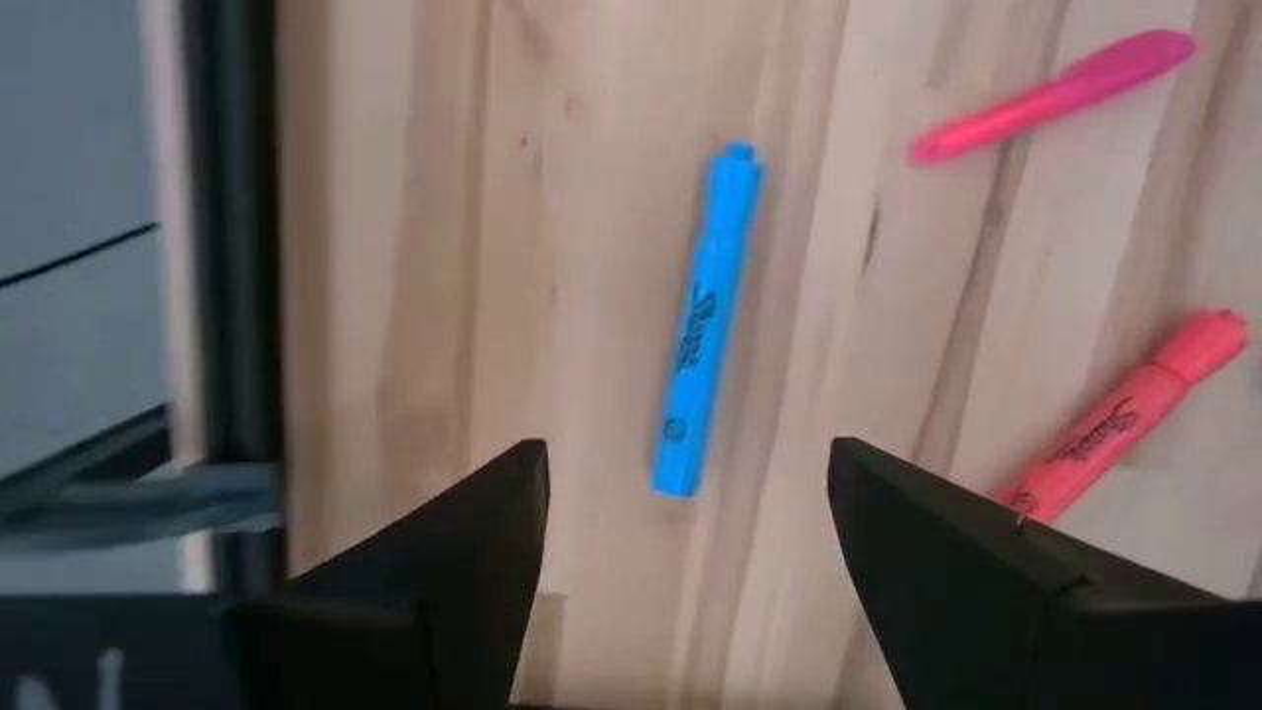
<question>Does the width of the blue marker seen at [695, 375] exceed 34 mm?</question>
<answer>no</answer>
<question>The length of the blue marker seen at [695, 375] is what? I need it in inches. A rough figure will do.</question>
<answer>5 in, roughly.</answer>
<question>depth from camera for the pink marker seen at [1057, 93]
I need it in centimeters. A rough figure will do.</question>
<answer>Close to 21 cm.</answer>
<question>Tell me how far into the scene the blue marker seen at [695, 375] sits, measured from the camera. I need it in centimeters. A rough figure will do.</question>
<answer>Roughly 22 cm from the viewpoint.</answer>
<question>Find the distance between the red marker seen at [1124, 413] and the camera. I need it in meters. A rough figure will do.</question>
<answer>It's about 0.23 m away.</answer>
